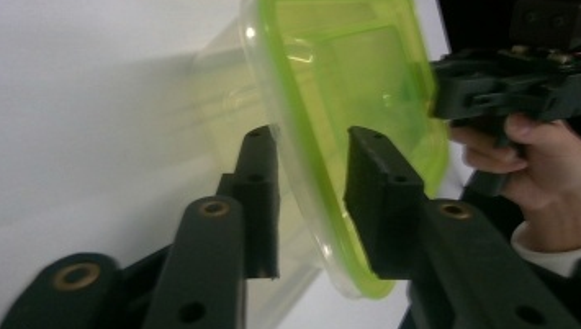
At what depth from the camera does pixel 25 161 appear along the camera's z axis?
8.4cm

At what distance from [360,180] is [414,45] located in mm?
135

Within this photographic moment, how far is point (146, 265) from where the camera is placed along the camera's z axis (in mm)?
68

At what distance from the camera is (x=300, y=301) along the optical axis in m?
0.157

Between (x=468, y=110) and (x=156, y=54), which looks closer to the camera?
(x=156, y=54)

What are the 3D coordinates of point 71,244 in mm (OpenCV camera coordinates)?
(-55, 20, 89)

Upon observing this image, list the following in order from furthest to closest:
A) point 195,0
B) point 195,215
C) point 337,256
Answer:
1. point 195,0
2. point 337,256
3. point 195,215

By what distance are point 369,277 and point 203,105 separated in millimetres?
82

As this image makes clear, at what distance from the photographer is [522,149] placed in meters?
0.247

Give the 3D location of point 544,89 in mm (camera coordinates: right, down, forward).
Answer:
(145, -43, 202)

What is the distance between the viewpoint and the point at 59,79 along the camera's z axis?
0.093 m

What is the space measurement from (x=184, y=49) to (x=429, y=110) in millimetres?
144

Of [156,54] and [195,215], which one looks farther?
[156,54]

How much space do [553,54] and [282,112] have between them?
235 mm

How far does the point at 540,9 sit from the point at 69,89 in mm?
281

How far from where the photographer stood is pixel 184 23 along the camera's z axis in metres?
0.130

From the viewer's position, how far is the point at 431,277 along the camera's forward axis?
7.4 centimetres

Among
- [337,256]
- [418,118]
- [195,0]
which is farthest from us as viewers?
[418,118]

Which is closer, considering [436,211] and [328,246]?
[436,211]

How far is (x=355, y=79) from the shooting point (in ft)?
0.545

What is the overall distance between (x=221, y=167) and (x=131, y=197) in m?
0.033

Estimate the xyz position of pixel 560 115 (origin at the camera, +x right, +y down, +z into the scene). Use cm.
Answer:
(16.1, -2.9, 21.1)

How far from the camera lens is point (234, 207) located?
0.234ft
